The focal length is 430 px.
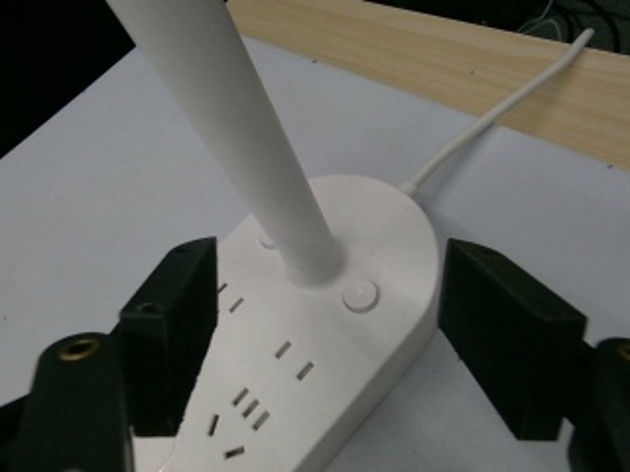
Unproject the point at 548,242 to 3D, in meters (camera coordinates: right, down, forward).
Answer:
(0.102, 0.003, 0.195)

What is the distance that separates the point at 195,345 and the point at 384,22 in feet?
1.101

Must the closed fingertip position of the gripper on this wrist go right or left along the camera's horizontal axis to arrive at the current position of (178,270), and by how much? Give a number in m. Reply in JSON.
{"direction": "left", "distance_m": 0.029}

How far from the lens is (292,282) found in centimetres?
18.3

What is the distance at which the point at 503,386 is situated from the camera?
0.083 metres

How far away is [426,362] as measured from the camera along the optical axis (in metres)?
0.181

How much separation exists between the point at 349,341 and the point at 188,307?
0.312 ft

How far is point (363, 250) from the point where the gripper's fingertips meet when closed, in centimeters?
7.2

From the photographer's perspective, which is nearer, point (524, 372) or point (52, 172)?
point (524, 372)

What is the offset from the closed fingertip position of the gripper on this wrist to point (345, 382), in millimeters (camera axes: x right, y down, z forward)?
(10, 46, 43)

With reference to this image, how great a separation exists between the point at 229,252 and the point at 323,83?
0.155 meters

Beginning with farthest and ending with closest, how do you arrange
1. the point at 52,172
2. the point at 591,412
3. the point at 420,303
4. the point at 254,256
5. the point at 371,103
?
the point at 52,172 > the point at 371,103 > the point at 254,256 > the point at 420,303 > the point at 591,412

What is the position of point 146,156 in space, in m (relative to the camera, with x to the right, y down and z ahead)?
(-0.126, -0.060, 0.312)

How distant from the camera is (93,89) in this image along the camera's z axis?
1.289 ft

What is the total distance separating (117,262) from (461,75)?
256 mm

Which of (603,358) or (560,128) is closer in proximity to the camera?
(603,358)

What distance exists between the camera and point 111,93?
378 mm

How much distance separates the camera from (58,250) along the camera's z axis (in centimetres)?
28.5

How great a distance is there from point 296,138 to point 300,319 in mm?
141

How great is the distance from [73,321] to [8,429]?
21.5cm

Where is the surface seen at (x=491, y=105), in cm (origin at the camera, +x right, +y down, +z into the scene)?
(10.8, -8.1, 27.0)

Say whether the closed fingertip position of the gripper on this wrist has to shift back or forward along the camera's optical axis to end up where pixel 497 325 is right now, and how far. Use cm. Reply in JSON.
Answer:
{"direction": "back", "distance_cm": 2.8}

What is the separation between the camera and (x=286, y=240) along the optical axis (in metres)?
0.154

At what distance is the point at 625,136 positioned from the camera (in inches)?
9.29

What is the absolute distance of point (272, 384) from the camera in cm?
16.2

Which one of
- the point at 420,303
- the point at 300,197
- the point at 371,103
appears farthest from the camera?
the point at 371,103

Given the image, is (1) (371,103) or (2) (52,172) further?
(2) (52,172)
